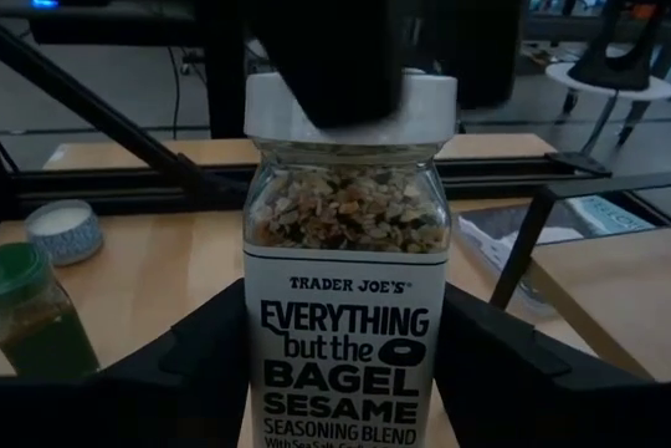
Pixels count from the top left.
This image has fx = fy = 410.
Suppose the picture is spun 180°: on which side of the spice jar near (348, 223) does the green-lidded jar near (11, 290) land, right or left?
Right
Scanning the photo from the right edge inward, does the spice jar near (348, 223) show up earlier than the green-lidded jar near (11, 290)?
Yes
